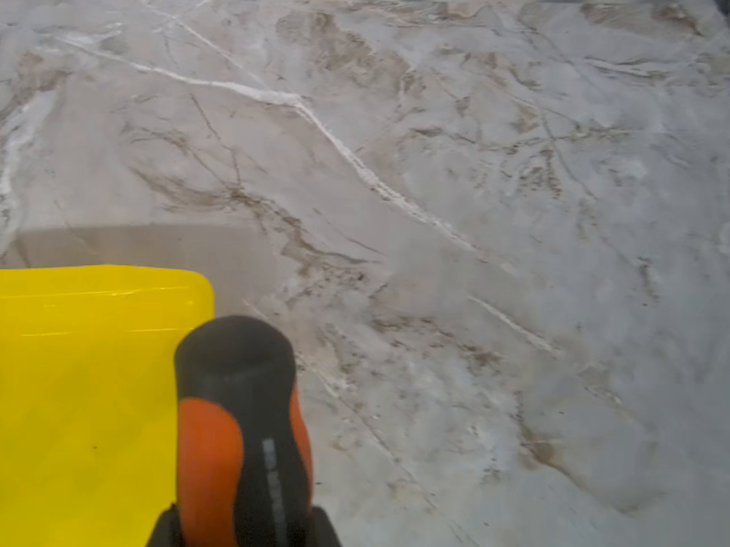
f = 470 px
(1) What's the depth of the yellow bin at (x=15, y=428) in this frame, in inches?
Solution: Its depth is about 9.7 inches.
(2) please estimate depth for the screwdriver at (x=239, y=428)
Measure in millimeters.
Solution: 77 millimeters or so.
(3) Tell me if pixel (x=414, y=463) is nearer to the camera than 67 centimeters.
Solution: yes
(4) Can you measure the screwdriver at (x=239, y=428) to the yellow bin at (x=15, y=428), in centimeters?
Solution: They're about 26.0 centimeters apart.
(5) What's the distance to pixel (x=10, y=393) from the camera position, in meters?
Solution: The camera is 0.251 meters from pixel (x=10, y=393).
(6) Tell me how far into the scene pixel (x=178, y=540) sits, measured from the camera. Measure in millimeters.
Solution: Approximately 79 millimeters.
